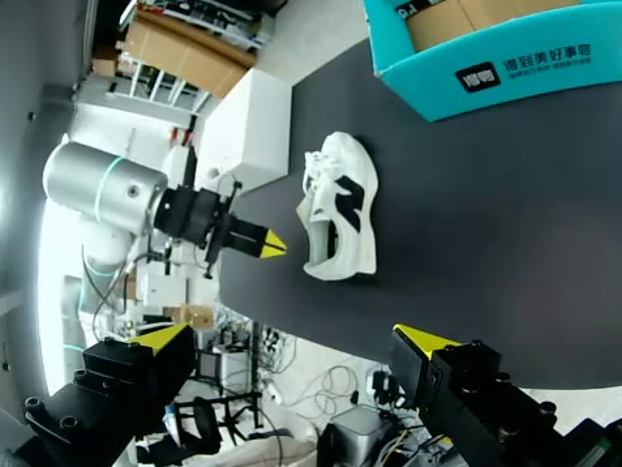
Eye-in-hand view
<question>How much greater is the camera distance to the surface at <372, 406> than to the surface at <351, 219>?
[1] 303 mm
[2] 633 mm
[3] 1322 mm</question>
<answer>[2] 633 mm</answer>
<question>The surface at <359, 93> vs the shoe at <338, 204>, which is nearer the lens?
[1] the surface at <359, 93>
[2] the shoe at <338, 204></question>
<answer>[2] the shoe at <338, 204></answer>
<question>Say how far the surface at <372, 406> is from the shoe at <338, 204>.
[1] 2698 mm
[2] 1105 mm
[3] 1727 mm</question>
<answer>[2] 1105 mm</answer>
<question>Check: the surface at <271, 71> nearer than 4000 mm to camera?
[1] Yes
[2] No</question>
<answer>[1] Yes</answer>
